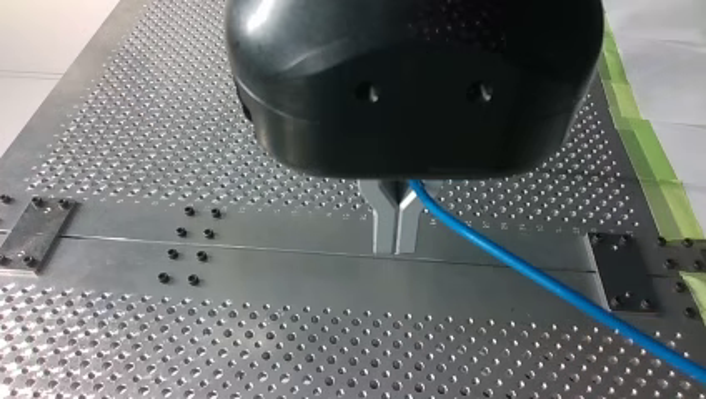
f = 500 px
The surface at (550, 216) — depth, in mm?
584 mm

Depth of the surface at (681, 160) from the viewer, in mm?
652 mm

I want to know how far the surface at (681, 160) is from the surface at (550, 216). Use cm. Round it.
22 cm

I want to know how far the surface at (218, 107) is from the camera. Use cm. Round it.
70 cm

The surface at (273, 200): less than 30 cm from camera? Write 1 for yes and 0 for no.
0

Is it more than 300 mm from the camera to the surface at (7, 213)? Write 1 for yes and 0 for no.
1

